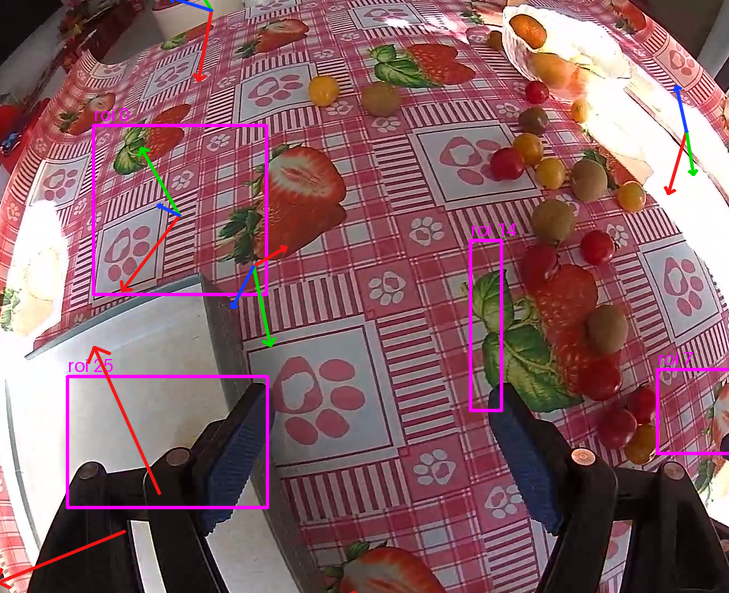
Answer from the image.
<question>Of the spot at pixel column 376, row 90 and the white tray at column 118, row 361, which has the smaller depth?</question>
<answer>white tray at column 118, row 361</answer>
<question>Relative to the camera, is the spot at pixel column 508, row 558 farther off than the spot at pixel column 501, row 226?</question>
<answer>No</answer>
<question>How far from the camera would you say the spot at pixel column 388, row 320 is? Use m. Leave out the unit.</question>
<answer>0.173</answer>
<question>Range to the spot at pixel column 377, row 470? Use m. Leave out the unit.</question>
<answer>0.148</answer>
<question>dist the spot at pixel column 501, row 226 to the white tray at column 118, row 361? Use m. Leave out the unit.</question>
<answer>0.249</answer>
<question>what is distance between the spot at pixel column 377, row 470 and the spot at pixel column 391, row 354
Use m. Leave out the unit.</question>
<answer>0.058</answer>
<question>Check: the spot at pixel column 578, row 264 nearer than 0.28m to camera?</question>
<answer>Yes</answer>
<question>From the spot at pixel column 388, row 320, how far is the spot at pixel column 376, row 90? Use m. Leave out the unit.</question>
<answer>0.157</answer>
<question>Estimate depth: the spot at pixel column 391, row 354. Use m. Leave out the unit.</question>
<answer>0.167</answer>
